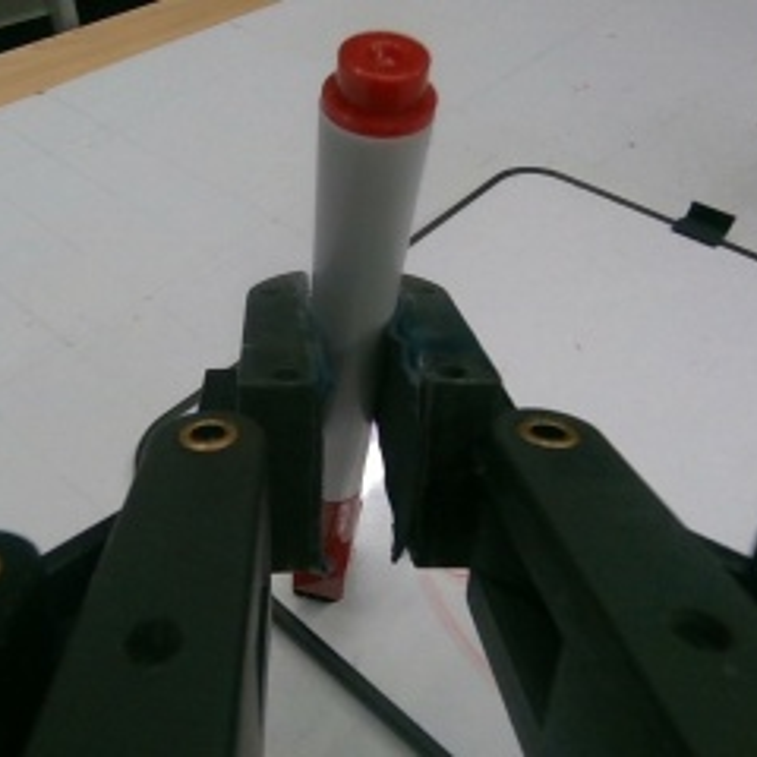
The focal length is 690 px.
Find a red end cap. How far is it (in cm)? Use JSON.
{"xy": [376, 99], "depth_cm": 7.4}
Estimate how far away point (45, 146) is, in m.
0.286
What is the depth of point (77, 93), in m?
0.318
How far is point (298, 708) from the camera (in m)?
0.138
